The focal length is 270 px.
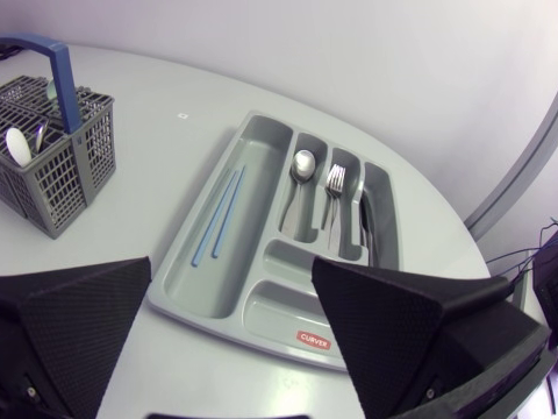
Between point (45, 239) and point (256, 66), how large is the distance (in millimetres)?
633

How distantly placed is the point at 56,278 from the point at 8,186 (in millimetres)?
274

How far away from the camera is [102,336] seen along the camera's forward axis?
0.188 ft

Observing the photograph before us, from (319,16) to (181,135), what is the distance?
17.68 inches

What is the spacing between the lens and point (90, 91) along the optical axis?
0.780 ft

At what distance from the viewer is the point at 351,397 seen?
24.3 centimetres

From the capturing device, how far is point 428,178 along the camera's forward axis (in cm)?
78.4

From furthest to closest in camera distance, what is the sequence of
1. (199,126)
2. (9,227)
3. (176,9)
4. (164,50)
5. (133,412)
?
(164,50), (176,9), (199,126), (9,227), (133,412)

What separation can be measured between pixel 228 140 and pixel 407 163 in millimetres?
502

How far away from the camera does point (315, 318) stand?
0.29 metres

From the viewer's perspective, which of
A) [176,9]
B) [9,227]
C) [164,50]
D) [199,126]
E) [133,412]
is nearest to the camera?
[133,412]

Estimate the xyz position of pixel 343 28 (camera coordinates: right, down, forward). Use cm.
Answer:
(17.9, -43.7, 52.9)

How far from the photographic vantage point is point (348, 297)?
0.08 m

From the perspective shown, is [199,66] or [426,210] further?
[199,66]

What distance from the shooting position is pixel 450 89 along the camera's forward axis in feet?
1.87

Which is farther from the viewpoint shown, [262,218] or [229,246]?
[262,218]

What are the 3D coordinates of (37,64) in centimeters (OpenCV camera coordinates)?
(-70.1, -43.7, 44.6)

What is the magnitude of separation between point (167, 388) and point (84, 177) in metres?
0.24

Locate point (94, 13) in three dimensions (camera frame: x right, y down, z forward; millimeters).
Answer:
(-557, -633, 510)

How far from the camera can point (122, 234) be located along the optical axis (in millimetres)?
273

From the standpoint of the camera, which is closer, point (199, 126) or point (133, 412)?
point (133, 412)

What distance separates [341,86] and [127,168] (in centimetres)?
56.5

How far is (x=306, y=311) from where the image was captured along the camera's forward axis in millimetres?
288
